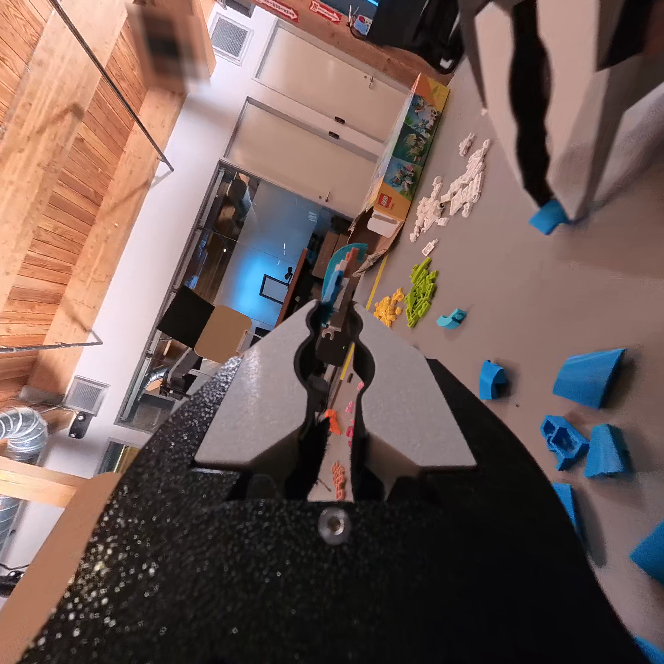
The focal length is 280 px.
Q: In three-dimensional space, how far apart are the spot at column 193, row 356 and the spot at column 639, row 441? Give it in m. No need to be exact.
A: ~1.89 meters
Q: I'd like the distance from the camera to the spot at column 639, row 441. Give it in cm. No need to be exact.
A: ~9 centimeters
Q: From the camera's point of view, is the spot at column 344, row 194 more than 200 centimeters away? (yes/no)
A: yes
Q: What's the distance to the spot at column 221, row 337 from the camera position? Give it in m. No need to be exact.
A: ~1.63 meters
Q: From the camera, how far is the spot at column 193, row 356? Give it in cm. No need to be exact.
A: ~172 centimeters
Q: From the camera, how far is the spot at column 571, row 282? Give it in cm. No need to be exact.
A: ~14 centimeters
